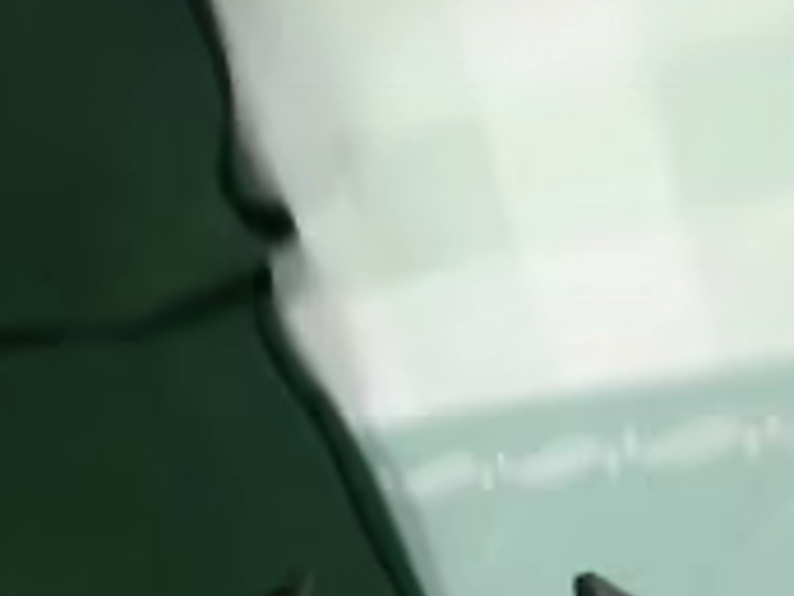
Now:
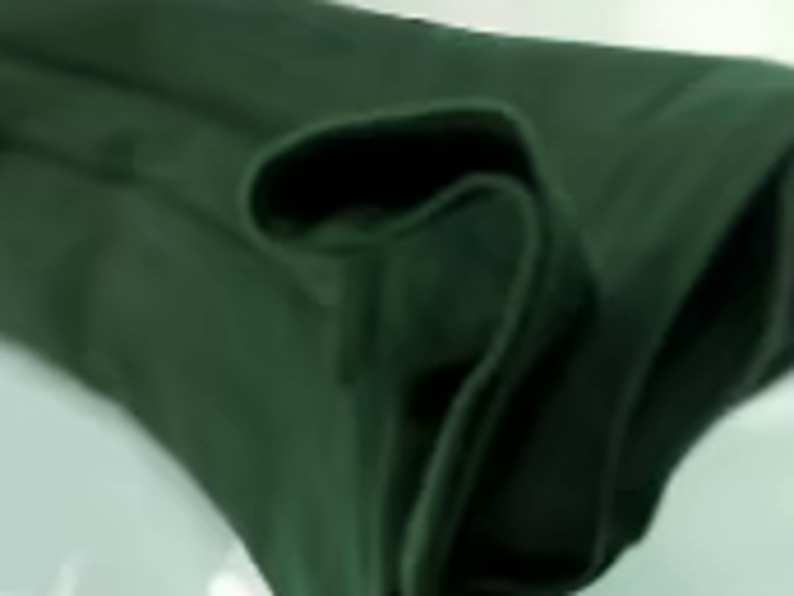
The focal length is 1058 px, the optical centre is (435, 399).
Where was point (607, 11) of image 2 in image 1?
out of view
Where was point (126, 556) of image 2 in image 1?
out of view
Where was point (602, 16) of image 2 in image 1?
out of view
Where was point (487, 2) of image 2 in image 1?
out of view
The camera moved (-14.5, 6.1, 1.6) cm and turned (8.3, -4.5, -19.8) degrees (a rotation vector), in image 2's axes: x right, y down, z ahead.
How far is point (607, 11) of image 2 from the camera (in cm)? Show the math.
Same point in image 1: out of view, so can't triangulate
Depth ≈ 31.6 cm
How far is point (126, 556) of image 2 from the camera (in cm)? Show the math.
Same point in image 1: out of view, so can't triangulate
Depth ≈ 44.6 cm
